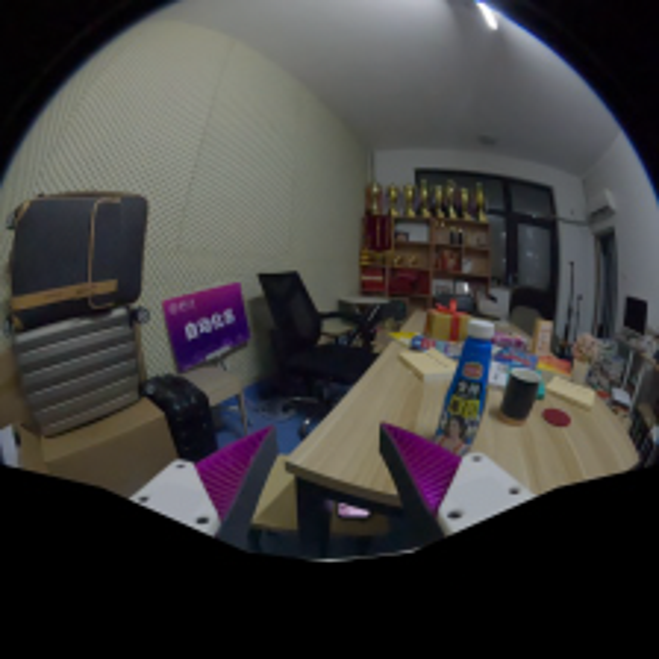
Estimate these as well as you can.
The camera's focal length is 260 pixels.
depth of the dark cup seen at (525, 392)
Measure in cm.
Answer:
Depth: 39.2 cm.
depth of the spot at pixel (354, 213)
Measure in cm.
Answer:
Depth: 317.3 cm.
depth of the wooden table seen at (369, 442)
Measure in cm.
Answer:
Depth: 40.3 cm.
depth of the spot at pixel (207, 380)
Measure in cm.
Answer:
Depth: 123.7 cm.
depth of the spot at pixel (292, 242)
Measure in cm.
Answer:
Depth: 213.0 cm.
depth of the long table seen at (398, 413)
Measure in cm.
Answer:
Depth: 50.1 cm.
